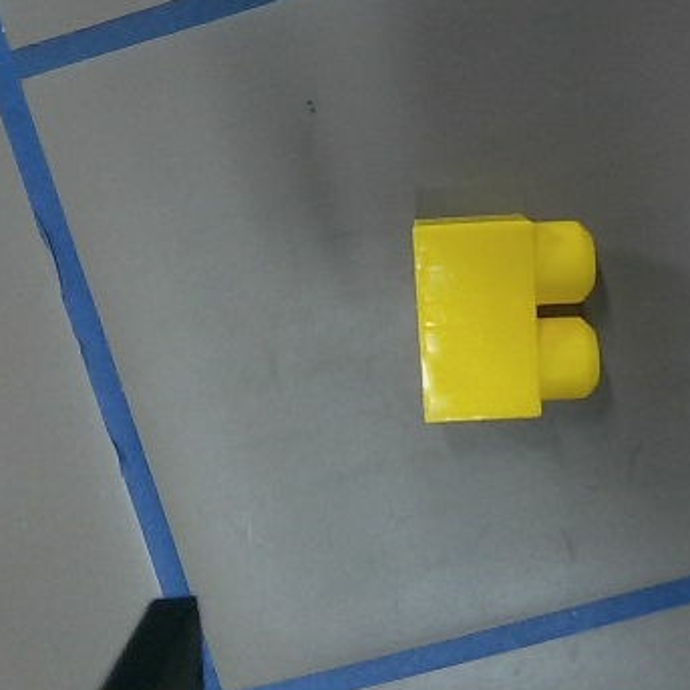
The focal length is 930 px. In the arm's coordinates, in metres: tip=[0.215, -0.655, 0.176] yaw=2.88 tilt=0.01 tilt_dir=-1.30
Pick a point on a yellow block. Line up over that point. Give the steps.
Yellow block: at (497, 359)
Where the gripper would land: (465, 414)
Offset right in the picture ≈ 0.011 m
Offset up in the picture ≈ 0.018 m
Picture right, in the arm's axes = (cos(yaw), sin(yaw)) = (cos(2.88), sin(2.88)) = (-0.966, 0.259)
Picture up, in the arm's axes = (-sin(yaw), cos(yaw)) = (-0.259, -0.966)
Move = offset right × picture right + offset up × picture up = 0.011 × (-0.966, 0.259) + 0.018 × (-0.259, -0.966) = (-0.015, -0.015) m
Goal = tip + move = (0.215, -0.655) + (-0.015, -0.015) = (0.200, -0.670) m
Length of the move = √((-0.015)² + (-0.015)²) = 0.021 m
Lined up before the move (within 0.02 m)? 0.021 ≥ 0.02, so no
